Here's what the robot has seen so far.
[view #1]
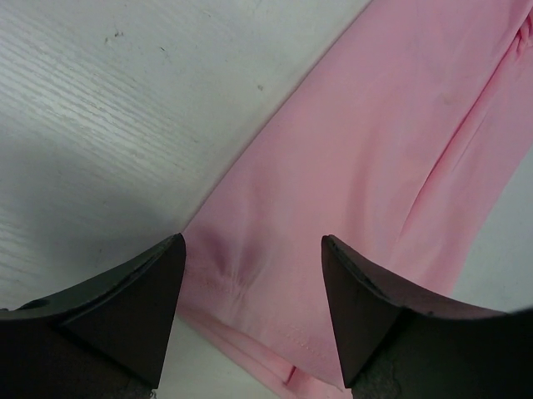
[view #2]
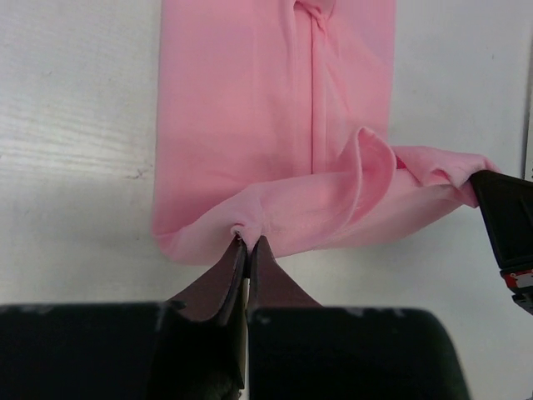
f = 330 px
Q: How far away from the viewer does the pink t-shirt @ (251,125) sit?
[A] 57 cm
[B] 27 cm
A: [B] 27 cm
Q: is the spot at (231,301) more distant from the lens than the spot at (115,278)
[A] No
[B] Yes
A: [A] No
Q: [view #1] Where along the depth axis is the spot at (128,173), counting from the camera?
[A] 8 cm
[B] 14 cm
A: [B] 14 cm
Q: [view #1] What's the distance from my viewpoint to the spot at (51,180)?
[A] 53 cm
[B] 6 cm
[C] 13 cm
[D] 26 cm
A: [C] 13 cm
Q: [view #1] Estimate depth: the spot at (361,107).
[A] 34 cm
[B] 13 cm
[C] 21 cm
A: [C] 21 cm
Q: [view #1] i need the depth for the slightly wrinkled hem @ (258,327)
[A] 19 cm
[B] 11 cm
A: [A] 19 cm
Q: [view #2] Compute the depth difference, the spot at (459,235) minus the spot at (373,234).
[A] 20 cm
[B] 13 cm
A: [A] 20 cm
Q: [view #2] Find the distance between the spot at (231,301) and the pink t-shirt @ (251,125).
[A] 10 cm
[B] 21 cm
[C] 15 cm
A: [B] 21 cm
